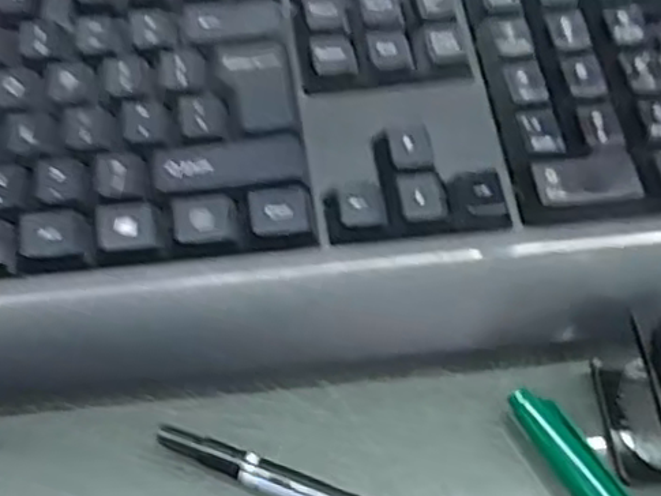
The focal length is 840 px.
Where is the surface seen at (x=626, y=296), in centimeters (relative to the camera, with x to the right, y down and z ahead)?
(8.9, 1.6, 27.9)

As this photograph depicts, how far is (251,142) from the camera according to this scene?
0.902 feet

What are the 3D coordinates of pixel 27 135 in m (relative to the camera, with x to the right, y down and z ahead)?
(-0.100, -0.037, 0.266)

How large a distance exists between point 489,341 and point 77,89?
158 mm

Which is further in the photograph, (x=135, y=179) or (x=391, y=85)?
(x=391, y=85)

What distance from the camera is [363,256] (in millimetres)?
267

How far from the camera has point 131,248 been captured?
25.4cm

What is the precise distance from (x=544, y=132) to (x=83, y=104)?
0.491 feet

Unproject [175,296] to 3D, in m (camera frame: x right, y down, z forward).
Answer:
(-0.049, 0.015, 0.260)

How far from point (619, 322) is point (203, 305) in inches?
5.09

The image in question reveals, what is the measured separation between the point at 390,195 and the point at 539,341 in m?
0.066

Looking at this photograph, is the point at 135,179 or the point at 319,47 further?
the point at 319,47

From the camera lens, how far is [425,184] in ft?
0.895

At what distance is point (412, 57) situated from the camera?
297 millimetres

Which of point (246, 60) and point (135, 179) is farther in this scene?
point (246, 60)

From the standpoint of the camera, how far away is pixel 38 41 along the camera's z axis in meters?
0.284

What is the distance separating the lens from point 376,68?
0.967ft

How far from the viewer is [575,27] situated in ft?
1.009

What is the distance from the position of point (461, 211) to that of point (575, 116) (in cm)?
5.2

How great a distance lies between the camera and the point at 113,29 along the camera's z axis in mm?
288

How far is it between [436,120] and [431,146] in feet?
0.035
